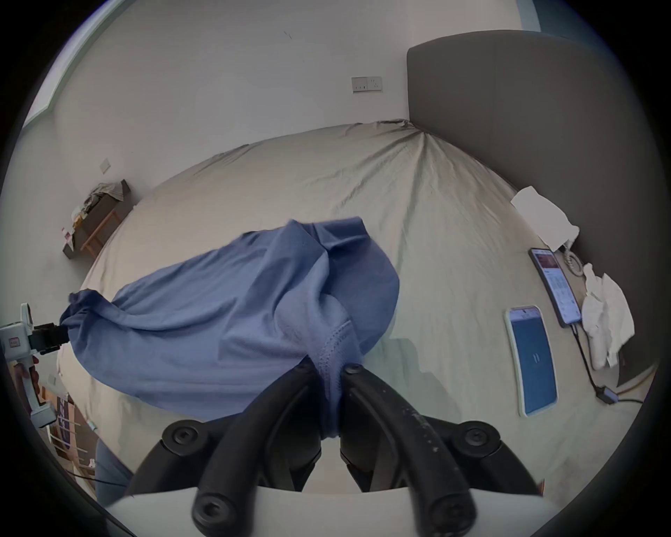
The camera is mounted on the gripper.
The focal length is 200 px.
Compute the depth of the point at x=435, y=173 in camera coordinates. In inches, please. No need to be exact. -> About 18 in.
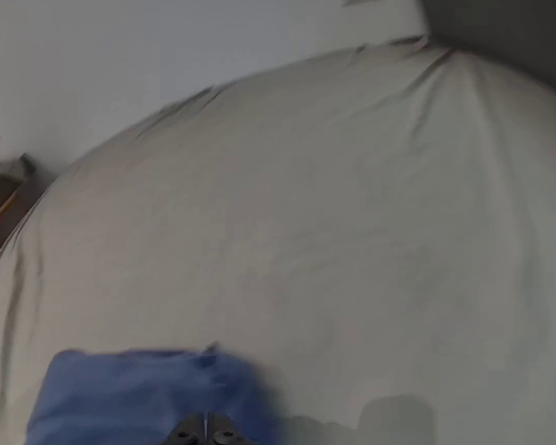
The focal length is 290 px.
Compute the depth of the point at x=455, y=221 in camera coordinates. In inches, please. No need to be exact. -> About 11 in.
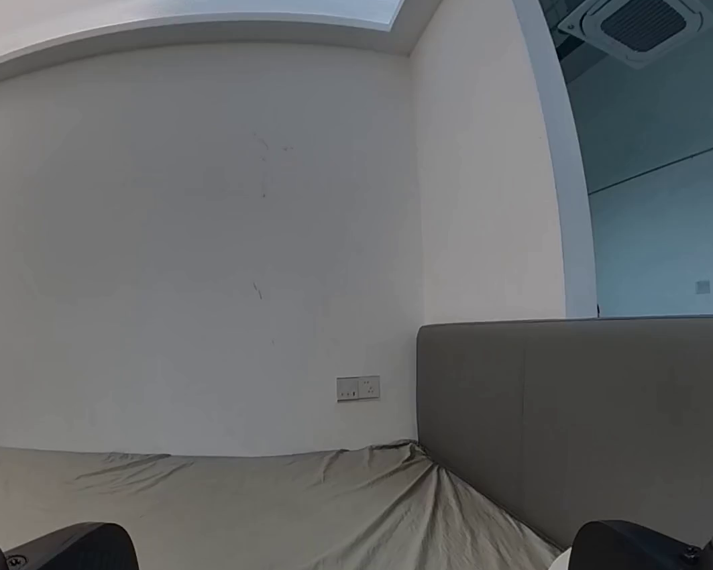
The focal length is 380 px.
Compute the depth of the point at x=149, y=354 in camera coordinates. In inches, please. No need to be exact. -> About 52 in.
